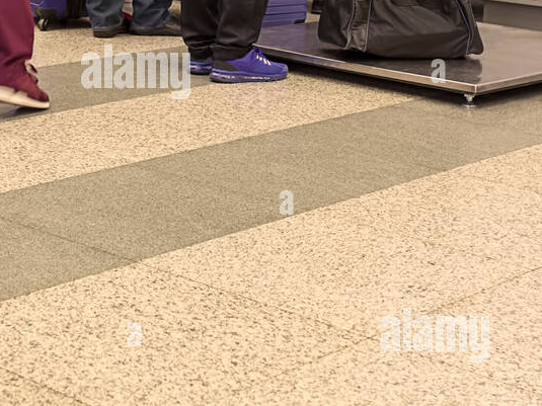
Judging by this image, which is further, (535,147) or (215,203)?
(535,147)

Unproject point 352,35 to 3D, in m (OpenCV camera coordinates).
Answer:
(0.30, -0.61, 5.14)

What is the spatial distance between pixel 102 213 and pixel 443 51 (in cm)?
215

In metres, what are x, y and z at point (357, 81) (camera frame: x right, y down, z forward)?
(0.32, -0.45, 5.20)

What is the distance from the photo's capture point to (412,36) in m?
5.13

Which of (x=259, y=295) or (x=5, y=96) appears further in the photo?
(x=5, y=96)

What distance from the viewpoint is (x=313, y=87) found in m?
5.08

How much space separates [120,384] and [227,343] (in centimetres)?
28

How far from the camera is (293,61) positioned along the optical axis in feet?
17.6

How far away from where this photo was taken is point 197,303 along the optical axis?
2811 millimetres

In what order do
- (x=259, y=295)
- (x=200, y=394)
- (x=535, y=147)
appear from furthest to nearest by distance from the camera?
(x=535, y=147) → (x=259, y=295) → (x=200, y=394)

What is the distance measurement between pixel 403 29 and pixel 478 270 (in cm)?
217

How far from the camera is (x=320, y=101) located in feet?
15.9

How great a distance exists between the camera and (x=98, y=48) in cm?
569

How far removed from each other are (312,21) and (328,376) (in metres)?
3.83

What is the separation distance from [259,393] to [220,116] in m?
2.23

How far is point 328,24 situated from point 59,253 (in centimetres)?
240

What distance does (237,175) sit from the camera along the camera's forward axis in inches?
150

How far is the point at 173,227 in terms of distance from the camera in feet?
10.9

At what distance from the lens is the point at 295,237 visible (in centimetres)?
327

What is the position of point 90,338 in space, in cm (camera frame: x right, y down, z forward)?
(-34, 25, 260)

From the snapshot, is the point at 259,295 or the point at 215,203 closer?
the point at 259,295

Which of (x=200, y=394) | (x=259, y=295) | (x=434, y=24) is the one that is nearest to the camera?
(x=200, y=394)
